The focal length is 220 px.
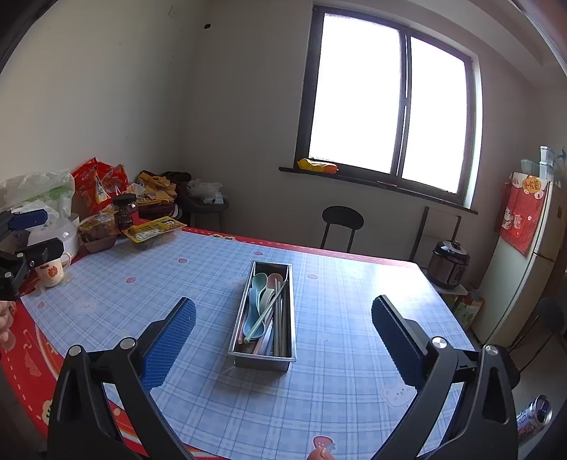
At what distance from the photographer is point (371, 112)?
1251mm

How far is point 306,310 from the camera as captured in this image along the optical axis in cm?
43.5

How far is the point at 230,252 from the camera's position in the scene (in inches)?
25.25

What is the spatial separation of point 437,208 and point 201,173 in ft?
5.623

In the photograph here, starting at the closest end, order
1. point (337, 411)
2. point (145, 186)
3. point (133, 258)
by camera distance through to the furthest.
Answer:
point (337, 411), point (133, 258), point (145, 186)

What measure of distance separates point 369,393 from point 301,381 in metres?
0.109

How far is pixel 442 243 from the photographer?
3.728ft

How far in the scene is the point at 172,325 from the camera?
0.083 m

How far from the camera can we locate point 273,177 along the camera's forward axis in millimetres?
1378

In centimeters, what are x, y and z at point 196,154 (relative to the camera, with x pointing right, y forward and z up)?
(-60.0, 138.2, 57.1)

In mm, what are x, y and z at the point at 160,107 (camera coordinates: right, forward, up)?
(-771, 1046, 807)

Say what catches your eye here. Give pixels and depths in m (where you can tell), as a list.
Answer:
- blue checked tablecloth (177,283): 0.460 m
- pressure cooker (448,264): 1.030 m
- mug (53,272)
- black chair (342,217): 1.218 m
- narrow metal tray (236,326): 0.321 m

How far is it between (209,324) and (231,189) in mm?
1188

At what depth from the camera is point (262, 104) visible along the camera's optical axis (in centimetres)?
123.7

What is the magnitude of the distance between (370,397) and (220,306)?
1.077 feet

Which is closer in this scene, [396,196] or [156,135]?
[156,135]

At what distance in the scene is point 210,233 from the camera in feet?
2.454

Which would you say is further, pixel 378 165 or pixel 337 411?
pixel 378 165
